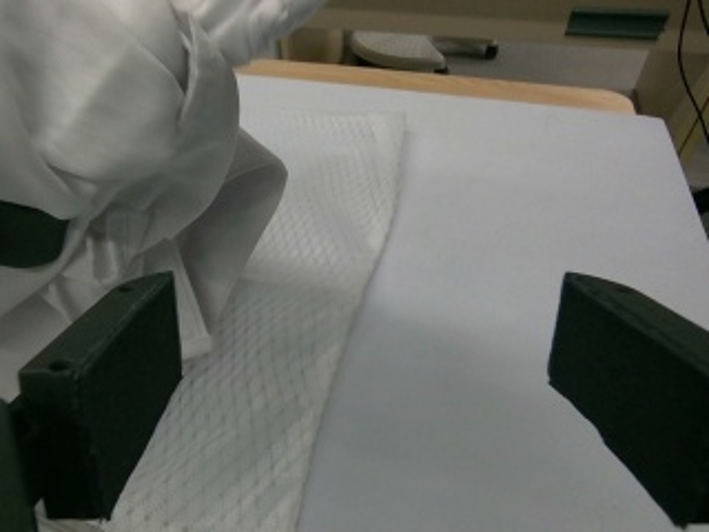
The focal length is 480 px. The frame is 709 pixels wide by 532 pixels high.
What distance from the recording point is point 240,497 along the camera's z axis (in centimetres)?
16.4

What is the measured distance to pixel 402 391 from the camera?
0.651 ft

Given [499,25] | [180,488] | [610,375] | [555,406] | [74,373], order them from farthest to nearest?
1. [499,25]
2. [555,406]
3. [180,488]
4. [610,375]
5. [74,373]

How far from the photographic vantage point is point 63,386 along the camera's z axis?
6.0 centimetres

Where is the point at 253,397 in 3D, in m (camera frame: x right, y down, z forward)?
(-0.040, 0.052, 0.187)

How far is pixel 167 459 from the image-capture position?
0.174 metres

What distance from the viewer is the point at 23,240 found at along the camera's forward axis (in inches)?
5.29

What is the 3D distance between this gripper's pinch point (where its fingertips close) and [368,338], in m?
0.109

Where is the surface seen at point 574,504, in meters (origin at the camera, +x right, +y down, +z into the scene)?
(0.074, 0.081, 0.167)

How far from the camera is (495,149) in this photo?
1.099 feet

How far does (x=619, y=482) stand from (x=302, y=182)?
0.219 meters

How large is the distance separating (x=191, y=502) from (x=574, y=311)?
140 millimetres

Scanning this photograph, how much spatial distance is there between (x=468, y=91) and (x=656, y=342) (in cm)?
40.8

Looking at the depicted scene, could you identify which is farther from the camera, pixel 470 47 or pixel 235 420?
pixel 470 47

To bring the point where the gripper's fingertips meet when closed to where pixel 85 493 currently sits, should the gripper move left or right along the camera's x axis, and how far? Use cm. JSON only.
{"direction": "left", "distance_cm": 3.8}

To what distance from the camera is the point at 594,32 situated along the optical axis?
121.7 cm

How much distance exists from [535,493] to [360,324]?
0.312ft

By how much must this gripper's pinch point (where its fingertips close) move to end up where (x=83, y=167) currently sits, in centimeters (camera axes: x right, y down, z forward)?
(-7.8, -3.4, 1.8)

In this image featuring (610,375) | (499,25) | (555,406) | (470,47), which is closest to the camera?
(610,375)

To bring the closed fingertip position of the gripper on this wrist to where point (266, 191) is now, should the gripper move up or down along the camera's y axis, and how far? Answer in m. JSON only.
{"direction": "up", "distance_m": 0.040}

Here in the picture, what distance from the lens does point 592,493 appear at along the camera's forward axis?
0.556ft

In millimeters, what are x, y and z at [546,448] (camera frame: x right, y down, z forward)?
(70, 67, 181)

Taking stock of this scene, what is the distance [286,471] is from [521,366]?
4.16 inches

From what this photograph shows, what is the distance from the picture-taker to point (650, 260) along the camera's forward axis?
0.255 metres

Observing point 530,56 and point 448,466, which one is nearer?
point 448,466

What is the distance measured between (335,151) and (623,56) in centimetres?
195.3
